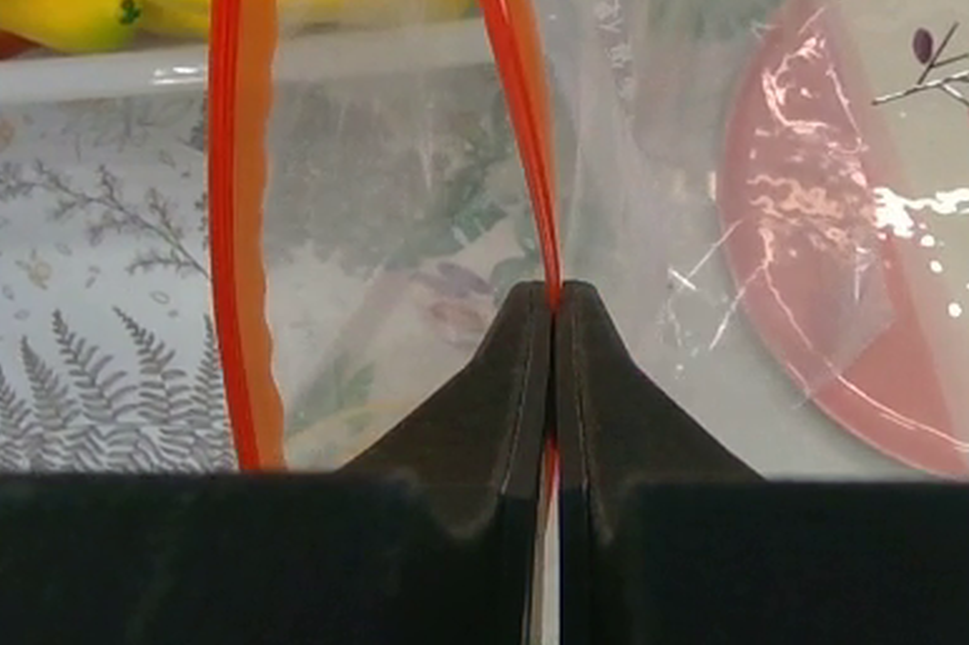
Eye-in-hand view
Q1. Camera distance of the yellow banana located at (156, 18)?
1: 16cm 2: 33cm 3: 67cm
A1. 2

